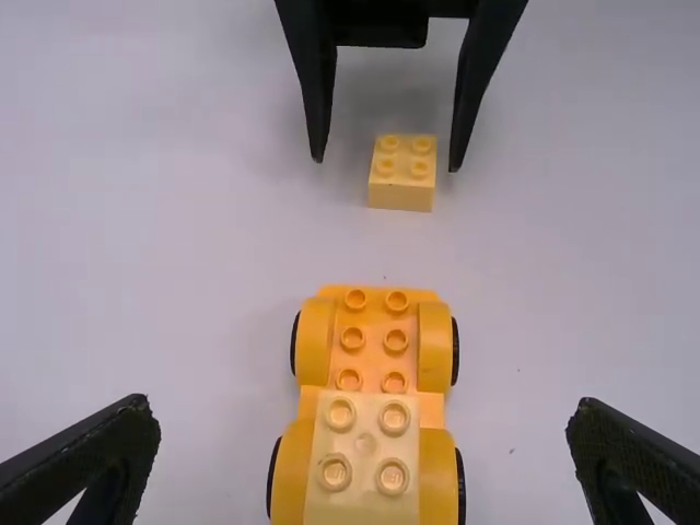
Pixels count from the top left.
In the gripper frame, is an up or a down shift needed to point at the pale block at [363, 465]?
down

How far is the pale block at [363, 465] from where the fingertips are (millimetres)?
34

